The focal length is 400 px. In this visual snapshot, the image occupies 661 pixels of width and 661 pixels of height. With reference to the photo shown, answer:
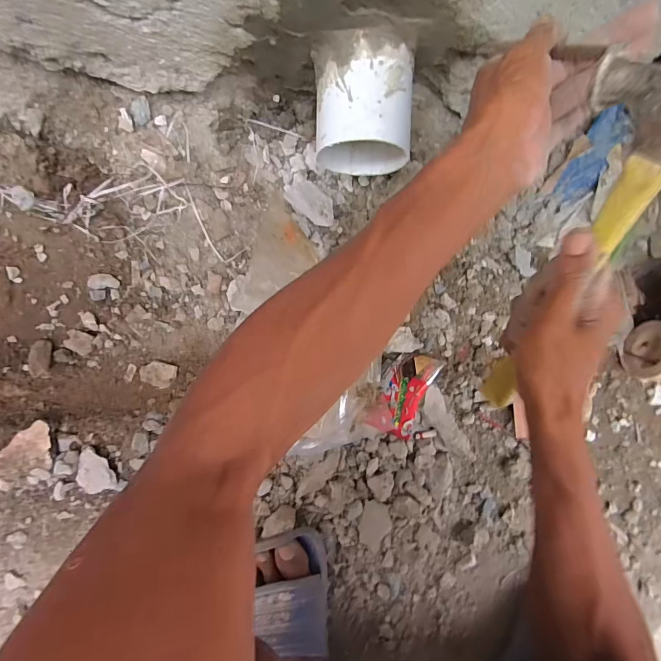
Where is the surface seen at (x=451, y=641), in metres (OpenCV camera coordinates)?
(0.147, 0.376, 0.481)

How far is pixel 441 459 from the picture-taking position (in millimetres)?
479

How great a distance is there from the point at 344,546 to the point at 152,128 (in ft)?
1.735

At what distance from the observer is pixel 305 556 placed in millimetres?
458

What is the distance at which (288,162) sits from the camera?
1.600 feet

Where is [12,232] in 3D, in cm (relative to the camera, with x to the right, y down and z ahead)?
(-34.9, -10.7, 43.5)

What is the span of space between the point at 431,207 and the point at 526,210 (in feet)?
1.025

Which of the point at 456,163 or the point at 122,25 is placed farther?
the point at 122,25

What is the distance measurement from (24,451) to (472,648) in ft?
1.842

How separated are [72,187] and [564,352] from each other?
499 mm

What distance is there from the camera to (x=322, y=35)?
341 millimetres

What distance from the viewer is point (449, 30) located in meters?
0.331

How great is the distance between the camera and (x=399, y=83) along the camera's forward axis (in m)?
0.344

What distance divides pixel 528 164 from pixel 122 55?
0.372 meters

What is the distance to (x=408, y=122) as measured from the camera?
0.359 metres

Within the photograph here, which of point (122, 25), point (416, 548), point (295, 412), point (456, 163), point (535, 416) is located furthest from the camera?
point (416, 548)

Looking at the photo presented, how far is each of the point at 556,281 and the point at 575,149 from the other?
0.277m

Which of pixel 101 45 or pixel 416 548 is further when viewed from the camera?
pixel 416 548

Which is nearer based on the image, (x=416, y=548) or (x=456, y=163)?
(x=456, y=163)

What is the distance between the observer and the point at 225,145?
1.484 feet

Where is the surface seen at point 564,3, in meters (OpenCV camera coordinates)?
(0.178, -0.248, 0.301)

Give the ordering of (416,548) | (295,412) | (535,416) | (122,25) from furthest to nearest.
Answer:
(416,548) → (122,25) → (535,416) → (295,412)

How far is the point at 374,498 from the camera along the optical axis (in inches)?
19.01
